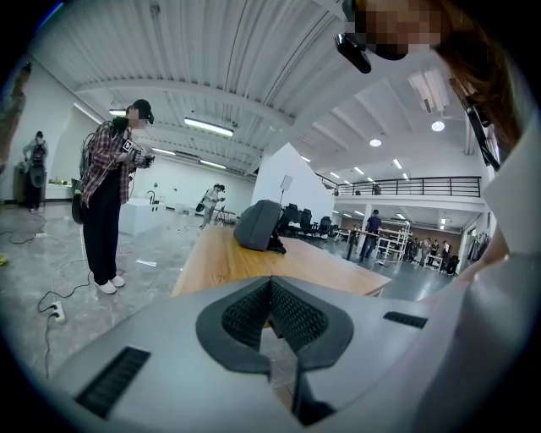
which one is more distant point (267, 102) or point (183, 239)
Point (183, 239) is the more distant one.
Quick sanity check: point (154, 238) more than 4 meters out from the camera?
No.
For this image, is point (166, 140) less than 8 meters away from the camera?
Yes.
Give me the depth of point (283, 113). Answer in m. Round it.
It's 2.2 meters away.
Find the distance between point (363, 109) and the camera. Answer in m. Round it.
2.0 meters, roughly.
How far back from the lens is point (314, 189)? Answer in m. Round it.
About 4.7 meters from the camera.
